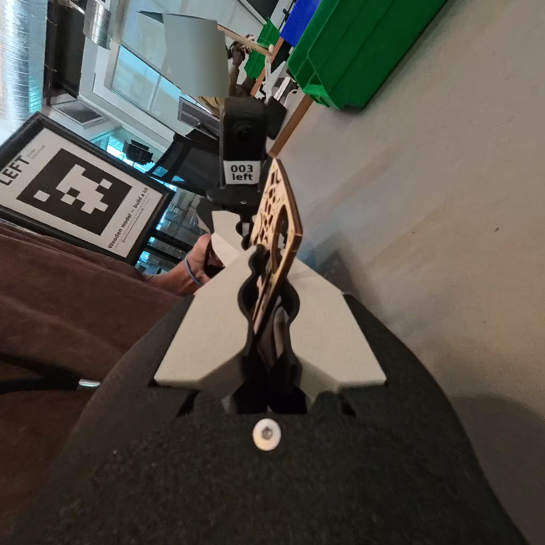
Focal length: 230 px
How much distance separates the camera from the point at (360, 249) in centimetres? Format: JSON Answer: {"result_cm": 21.2}
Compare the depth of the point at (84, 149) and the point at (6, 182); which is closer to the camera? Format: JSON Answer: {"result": "point at (6, 182)"}
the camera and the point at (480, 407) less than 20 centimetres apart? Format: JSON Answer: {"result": true}
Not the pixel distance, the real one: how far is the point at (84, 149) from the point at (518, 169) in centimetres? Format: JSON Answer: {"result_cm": 74.6}
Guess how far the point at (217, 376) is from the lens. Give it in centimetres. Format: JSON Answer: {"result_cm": 6.6}
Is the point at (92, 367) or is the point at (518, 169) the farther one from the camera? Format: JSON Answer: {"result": "point at (92, 367)"}
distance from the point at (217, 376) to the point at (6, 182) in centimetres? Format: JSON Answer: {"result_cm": 67.9}
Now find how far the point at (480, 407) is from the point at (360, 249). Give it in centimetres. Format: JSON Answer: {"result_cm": 13.5}
